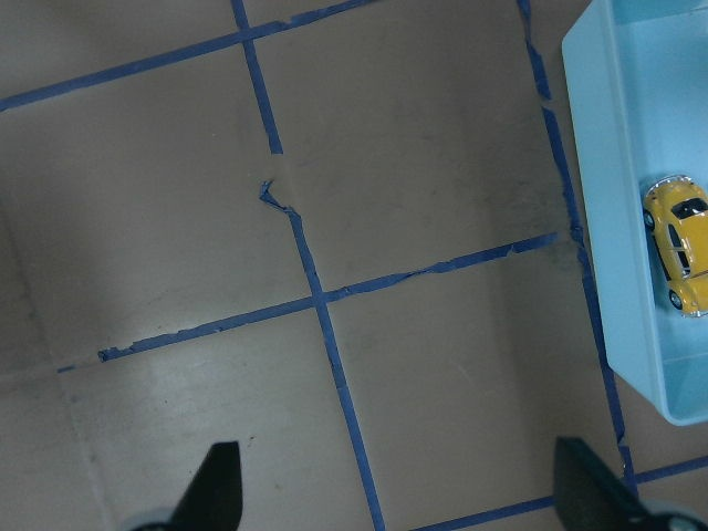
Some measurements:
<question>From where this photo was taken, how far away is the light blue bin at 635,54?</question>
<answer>43.8 centimetres</answer>
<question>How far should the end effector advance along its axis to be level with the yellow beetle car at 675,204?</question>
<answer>26.9 centimetres</answer>
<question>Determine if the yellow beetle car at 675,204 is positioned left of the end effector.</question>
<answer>nope</answer>
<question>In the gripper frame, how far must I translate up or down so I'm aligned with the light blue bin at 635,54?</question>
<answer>21.3 centimetres up</answer>
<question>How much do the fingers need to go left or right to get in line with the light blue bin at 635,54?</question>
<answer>22.7 centimetres right</answer>
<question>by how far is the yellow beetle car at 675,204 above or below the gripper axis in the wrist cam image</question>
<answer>8.5 centimetres up</answer>
